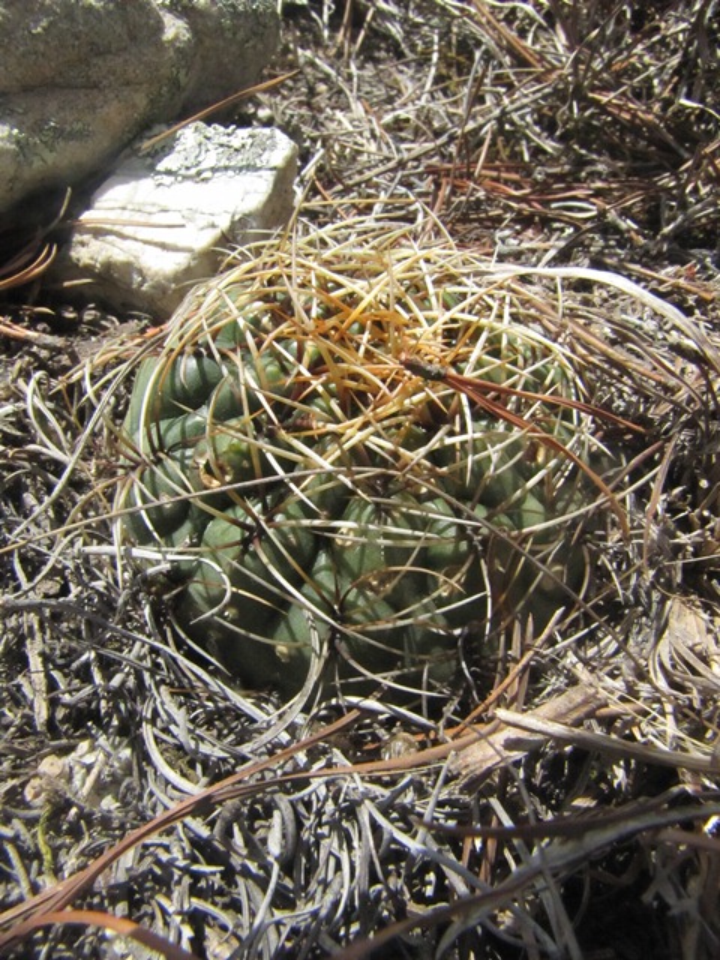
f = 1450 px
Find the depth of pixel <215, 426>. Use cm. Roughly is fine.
32
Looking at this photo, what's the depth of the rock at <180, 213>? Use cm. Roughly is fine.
40
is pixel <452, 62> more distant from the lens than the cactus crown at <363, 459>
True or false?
true
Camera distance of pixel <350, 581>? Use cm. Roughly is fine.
32
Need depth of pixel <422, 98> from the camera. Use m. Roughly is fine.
0.49
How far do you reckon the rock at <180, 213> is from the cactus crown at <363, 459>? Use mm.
120
